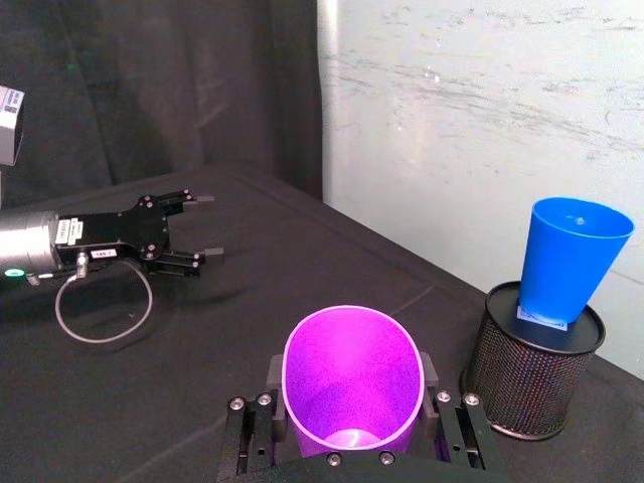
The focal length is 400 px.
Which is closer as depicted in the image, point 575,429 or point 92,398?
point 575,429

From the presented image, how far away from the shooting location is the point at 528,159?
657 millimetres

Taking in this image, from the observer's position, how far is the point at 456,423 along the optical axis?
0.426 feet

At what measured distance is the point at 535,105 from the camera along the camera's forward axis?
620mm

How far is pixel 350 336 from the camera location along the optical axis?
0.16 m

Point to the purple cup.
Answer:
(353, 380)

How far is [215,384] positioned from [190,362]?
1.60 inches

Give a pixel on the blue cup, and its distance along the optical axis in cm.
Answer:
(568, 259), 26.4 cm

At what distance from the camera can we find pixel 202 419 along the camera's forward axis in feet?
1.10

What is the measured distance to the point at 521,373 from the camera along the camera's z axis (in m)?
0.29

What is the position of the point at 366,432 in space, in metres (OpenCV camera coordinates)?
(0.021, 0.086, 0.178)

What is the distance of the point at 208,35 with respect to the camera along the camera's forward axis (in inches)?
30.28

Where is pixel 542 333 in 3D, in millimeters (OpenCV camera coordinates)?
(162, 67, 288)

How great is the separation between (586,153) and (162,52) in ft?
2.42

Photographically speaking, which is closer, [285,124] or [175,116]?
[175,116]

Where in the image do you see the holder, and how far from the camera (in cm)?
(533,364), 28.2 cm

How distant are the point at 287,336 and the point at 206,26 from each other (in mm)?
646

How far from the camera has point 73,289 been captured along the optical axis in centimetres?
48.7

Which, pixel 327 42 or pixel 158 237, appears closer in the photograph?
pixel 158 237

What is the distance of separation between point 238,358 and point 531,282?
27.2cm
